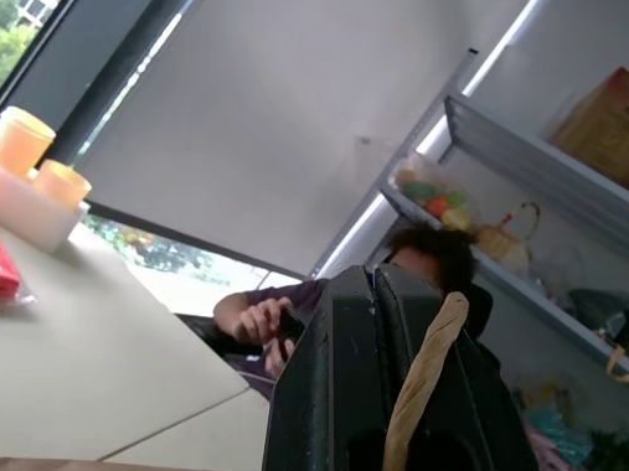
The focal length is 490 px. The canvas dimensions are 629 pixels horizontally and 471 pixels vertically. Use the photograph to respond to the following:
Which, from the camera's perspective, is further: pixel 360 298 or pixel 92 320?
pixel 92 320

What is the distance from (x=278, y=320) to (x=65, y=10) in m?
0.774

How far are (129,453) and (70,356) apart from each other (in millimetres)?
115

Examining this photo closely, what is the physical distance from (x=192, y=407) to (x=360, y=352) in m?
0.486

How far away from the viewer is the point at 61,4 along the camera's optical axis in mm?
1017

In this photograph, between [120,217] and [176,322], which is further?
[120,217]

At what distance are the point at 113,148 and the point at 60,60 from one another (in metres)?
0.201

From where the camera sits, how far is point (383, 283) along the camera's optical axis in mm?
80

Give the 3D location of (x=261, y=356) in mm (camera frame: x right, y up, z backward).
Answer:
(-107, -242, -974)

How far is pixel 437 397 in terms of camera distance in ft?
0.196

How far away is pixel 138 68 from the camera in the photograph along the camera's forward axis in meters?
0.988

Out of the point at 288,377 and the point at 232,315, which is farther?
the point at 232,315

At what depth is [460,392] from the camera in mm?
61

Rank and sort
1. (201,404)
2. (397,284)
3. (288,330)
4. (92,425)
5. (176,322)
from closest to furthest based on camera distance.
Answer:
(397,284)
(92,425)
(201,404)
(176,322)
(288,330)

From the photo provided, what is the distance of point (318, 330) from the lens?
0.250ft

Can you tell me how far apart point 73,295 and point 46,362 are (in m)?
0.148

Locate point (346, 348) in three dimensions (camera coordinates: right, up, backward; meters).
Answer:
(0.004, -0.016, -0.067)

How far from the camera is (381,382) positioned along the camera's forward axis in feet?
0.205

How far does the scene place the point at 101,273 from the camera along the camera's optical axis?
653mm

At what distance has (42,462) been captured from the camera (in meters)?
0.297

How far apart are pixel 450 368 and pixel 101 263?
2.276 feet

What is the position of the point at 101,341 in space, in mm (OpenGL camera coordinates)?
(-218, -109, -497)

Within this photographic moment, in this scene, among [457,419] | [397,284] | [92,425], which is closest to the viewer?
[457,419]
